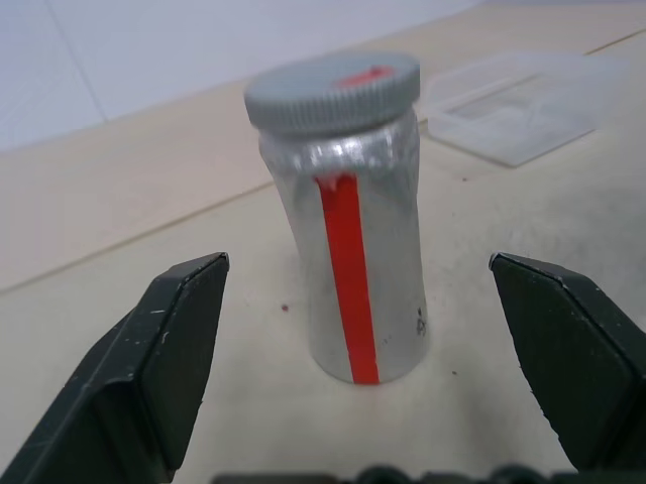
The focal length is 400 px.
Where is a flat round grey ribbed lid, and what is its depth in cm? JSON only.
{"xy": [333, 92], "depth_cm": 9.6}
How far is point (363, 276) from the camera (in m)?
0.124
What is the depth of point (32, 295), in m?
0.240
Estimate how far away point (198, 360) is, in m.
0.078
